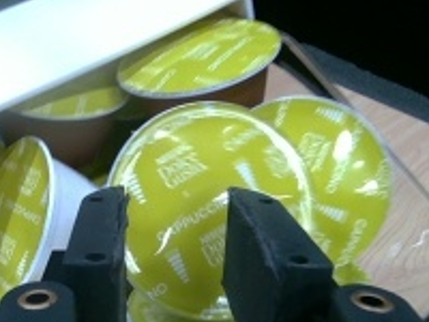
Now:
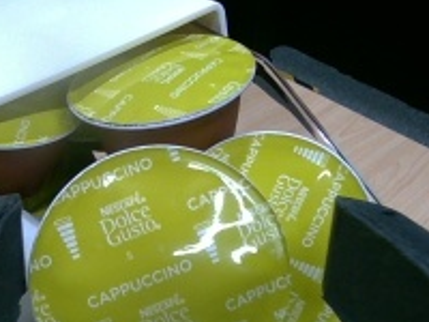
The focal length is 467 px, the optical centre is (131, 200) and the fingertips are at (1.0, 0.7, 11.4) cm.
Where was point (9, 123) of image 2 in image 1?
[69, 99]
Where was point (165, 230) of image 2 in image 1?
[212, 170]
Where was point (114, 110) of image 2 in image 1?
[160, 83]
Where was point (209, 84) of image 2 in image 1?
[241, 58]
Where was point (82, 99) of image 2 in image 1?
[131, 77]
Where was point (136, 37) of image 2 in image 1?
[175, 23]
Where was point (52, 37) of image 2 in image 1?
[101, 26]
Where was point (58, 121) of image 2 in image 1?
[110, 97]
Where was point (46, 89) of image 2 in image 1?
[98, 69]
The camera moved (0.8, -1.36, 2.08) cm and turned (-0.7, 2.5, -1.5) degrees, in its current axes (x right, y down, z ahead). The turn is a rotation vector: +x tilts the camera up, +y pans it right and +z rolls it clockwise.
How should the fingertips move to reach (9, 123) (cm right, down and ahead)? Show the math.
In image 1: (69, 99)
Lens distortion: small
Without the rotation = (69, 99) rotated by (0.7, -2.5, 1.5) degrees = (51, 90)
Parallax in x = 51 - 9 = 42 px
Pixels from centre = 51 - 131 = -80 px
Depth = (focal length × move right - pixels from centre × move ahead) / parallax = (467 × 0.8 - (-80) × 2.08) / 42 = (373.6 - (-166.4)) / 42 = 540 / 42 = 12.9 cm
Right of the camera = (x - centre x) × depth / focal length = (9 - 131) × 12.9 / 467 = -3.4 cm
Down from the camera = (y - centre y) × depth / focal length = (123 - 200) × 12.9 / 467 = -2.1 cm
Offset = (right, down, depth) - fingertips = (-3.4, -2.1, 12.9) - (1.0, 0.7, 11.4) = (-4.4, -2.8, 1.5) cm
Is that point where the fingertips would close? no
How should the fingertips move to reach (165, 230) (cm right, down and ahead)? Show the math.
In image 1: (212, 170)
Lens distortion: small
Without the rotation = (212, 170) rotated by (0.7, -2.5, 1.5) degrees = (192, 166)
Parallax in y = 166 - 230 = -64 px
Pixels from centre = 166 - 200 = -34 px
Depth = (focal length × move down - pixels from centre × move ahead) / parallax = (467 × (-1.36) - (-34) × 2.08) / (-64) = (-635.12 - (-70.72)) / (-64) = -564.4 / (-64) = 8.8 cm
Right of the camera = (x - centre x) × depth / focal length = (165 - 131) × 8.8 / 467 = 0.6 cm
Down from the camera = (y - centre y) × depth / focal length = (230 - 200) × 8.8 / 467 = 0.6 cm
Offset = (right, down, depth) - fingertips = (0.6, 0.6, 8.8) - (1.0, 0.7, 11.4) = (-0.4, -0.1, -2.6) cm
Is that point where the fingertips would close? yes
